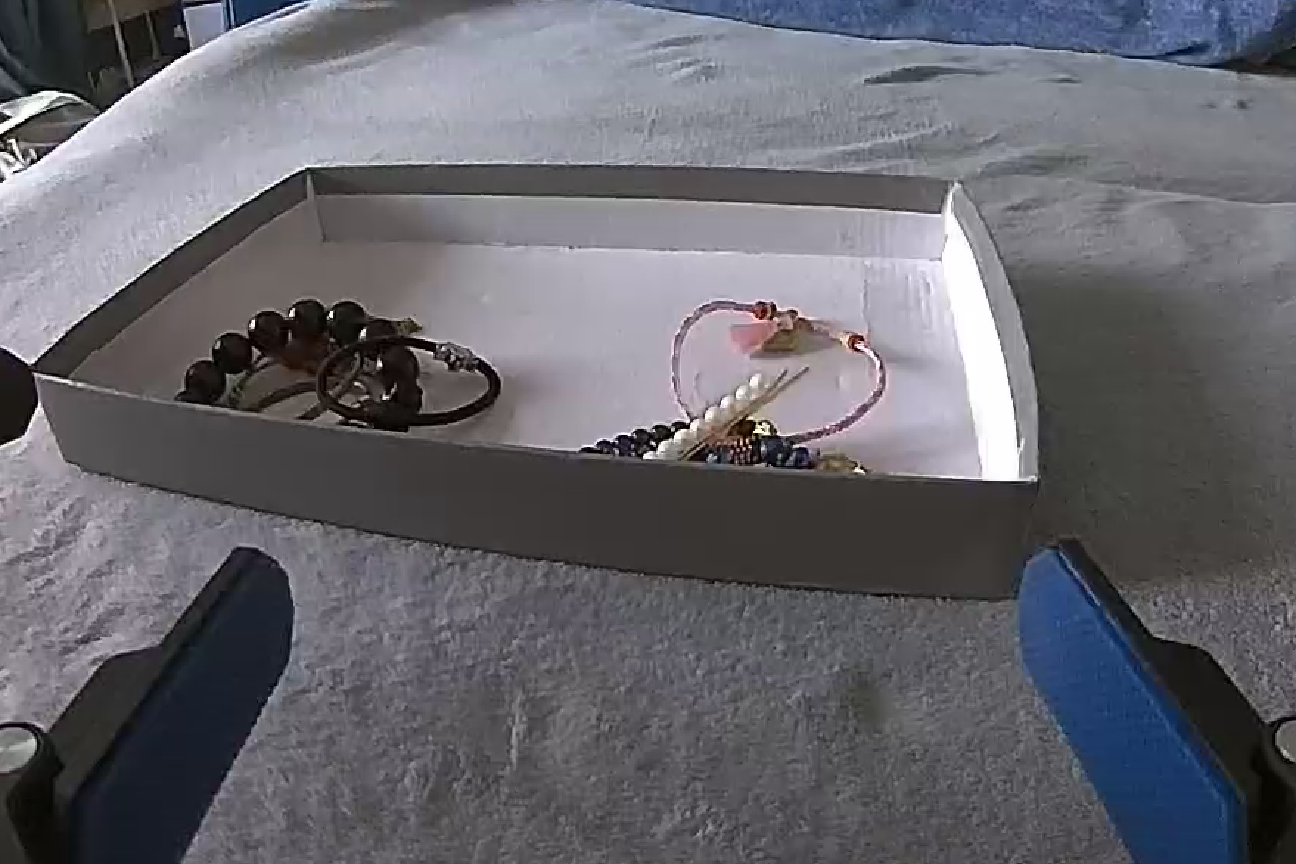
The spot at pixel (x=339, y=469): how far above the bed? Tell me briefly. Measured up from the bed, the spot at pixel (x=339, y=469) is at 0.021 meters.
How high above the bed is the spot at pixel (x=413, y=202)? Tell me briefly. The spot at pixel (x=413, y=202) is 0.020 meters above the bed.
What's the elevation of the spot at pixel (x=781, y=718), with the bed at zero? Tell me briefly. The spot at pixel (x=781, y=718) is 0.000 meters above the bed.
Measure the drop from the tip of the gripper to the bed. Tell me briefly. The fingertips are 0.065 meters off the bed.
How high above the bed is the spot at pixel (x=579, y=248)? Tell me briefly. The spot at pixel (x=579, y=248) is 0.000 meters above the bed.
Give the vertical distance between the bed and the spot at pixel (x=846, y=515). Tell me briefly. The spot at pixel (x=846, y=515) is 0.025 meters above the bed.
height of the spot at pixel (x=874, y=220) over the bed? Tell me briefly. The spot at pixel (x=874, y=220) is 0.020 meters above the bed.
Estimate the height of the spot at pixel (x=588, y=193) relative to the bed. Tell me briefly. Measured up from the bed, the spot at pixel (x=588, y=193) is at 0.026 meters.
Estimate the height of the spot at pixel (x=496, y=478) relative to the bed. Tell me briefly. Measured up from the bed, the spot at pixel (x=496, y=478) is at 0.026 meters.
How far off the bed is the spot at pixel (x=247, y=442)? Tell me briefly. Relative to the bed, the height of the spot at pixel (x=247, y=442) is 0.026 meters.
